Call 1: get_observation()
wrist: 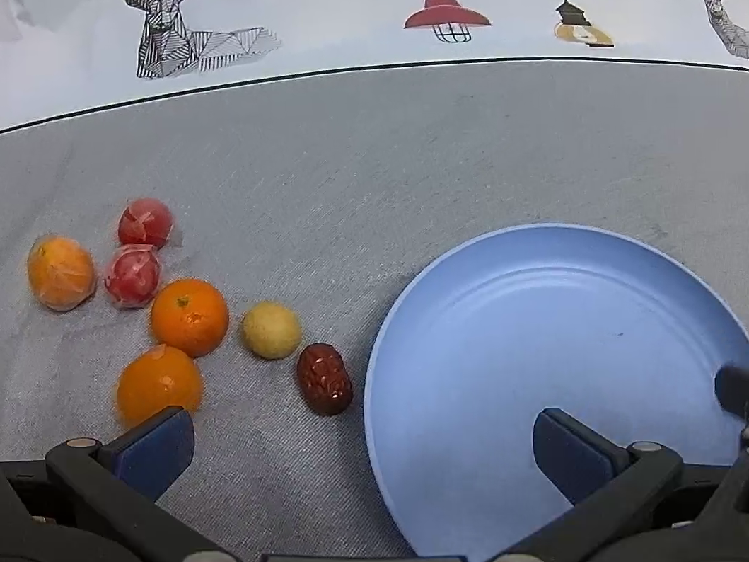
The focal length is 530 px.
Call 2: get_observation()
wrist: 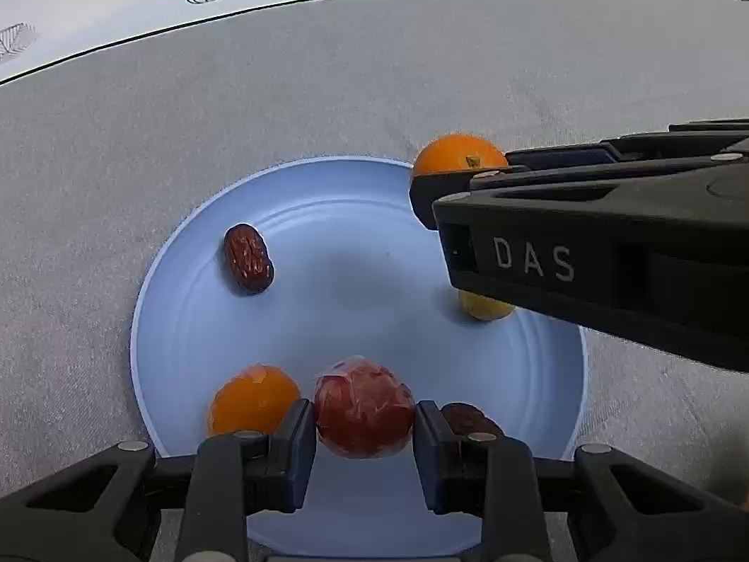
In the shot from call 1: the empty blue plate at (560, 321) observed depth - 25 cm
